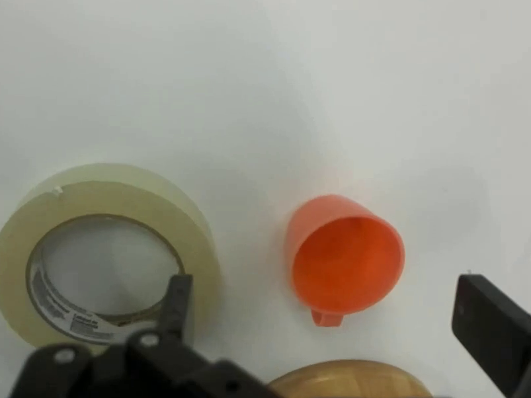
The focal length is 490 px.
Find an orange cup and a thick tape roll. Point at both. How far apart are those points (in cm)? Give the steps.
Orange cup: pixel (345, 252), depth ~ 28.4 cm
Thick tape roll: pixel (118, 191), depth ~ 23.4 cm
Offset in the image plane ~ 12.6 cm
Depth offset = 28.4 - 23.4 = 5.0 cm
Straight-line distance = sqrt(offset in the image plane**2 + depth offset**2) = sqrt(12.6**2 + 5.0**2) = 13.6 cm
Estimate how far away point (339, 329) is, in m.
0.32
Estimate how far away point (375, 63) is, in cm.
24.5
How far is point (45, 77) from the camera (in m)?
0.23
